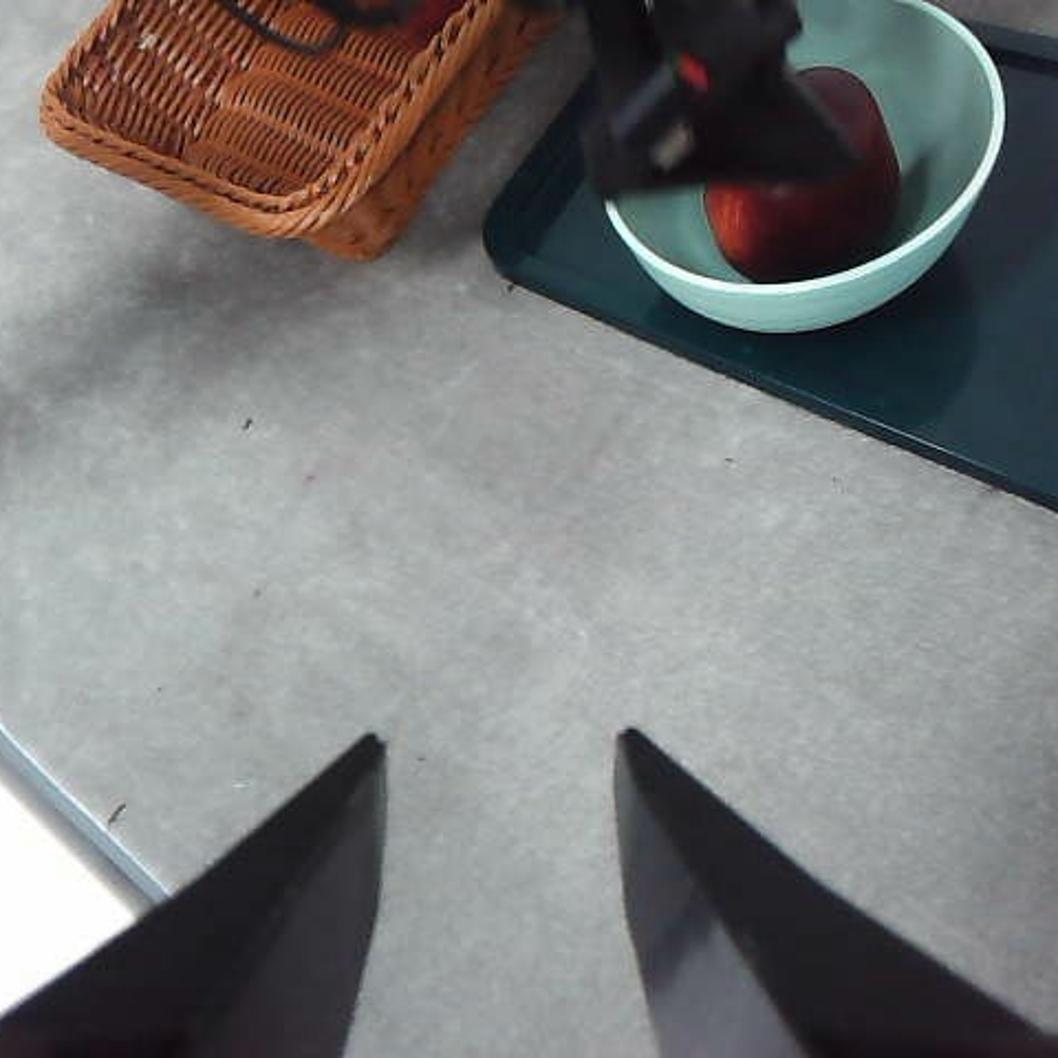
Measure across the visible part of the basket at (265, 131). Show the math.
True span ≈ 18.6 cm
Edges: (45, 130), (468, 130)
Span in pixels = 468 − 45 = 423 px
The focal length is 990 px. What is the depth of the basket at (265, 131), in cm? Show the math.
Depth = focal length × true span / span in pixels = 990 × 18.6 / 423 = 43.5 cm
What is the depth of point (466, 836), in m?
0.313
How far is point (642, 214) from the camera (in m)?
0.332
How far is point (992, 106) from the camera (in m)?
0.288
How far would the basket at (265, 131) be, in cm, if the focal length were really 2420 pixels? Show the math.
Depth = focal length × true span / span in pixels = 2420 × 18.6 / 423 = 106.4 cm
